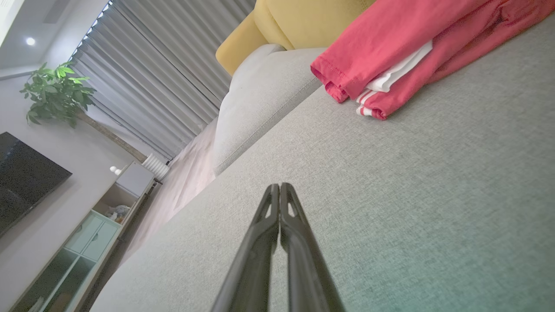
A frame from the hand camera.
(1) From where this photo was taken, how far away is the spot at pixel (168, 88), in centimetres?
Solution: approx. 334 centimetres
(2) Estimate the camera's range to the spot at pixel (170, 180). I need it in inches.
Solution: approx. 108 inches
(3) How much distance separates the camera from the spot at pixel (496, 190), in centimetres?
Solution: approx. 12 centimetres
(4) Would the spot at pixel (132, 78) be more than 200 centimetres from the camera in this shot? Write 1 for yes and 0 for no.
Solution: 1
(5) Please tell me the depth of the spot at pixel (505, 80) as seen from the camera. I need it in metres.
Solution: approx. 0.15 metres
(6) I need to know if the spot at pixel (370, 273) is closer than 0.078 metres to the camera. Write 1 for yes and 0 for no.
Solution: 0
